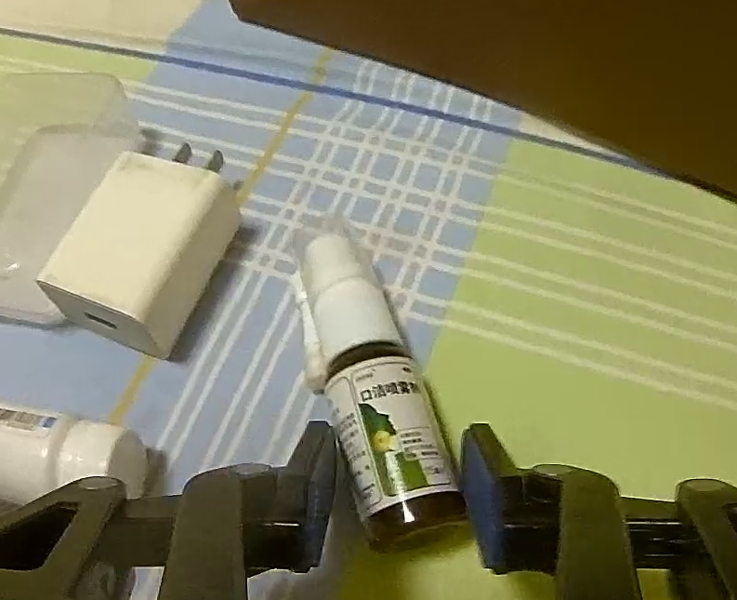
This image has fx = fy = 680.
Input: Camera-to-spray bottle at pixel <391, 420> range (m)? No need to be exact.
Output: 0.15
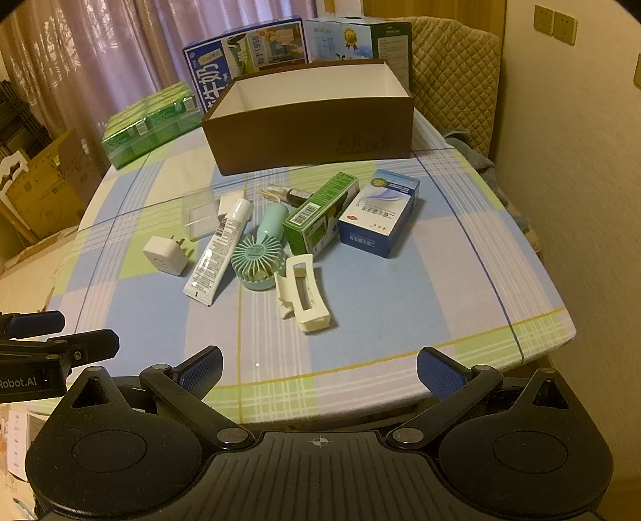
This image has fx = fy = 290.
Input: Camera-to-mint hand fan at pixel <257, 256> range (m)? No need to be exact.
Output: 0.34
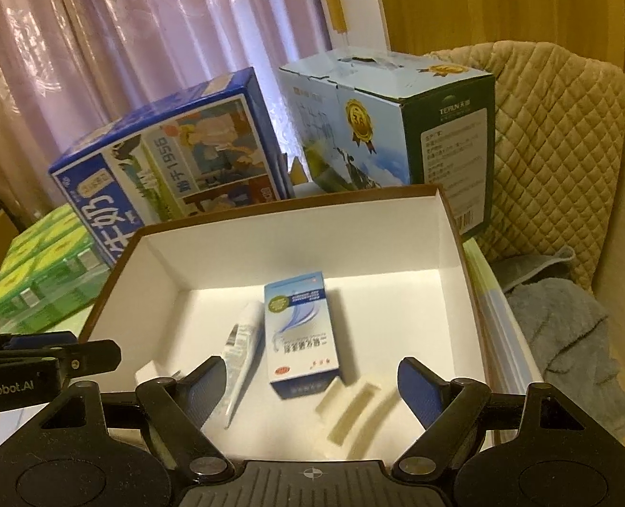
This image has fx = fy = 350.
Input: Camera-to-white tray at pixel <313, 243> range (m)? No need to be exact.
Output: 0.38
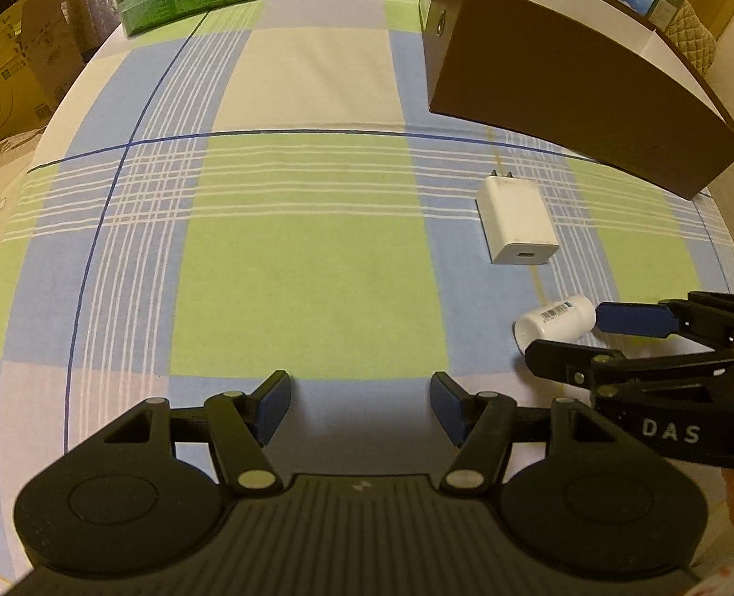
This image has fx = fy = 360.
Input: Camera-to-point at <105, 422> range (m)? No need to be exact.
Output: 0.15
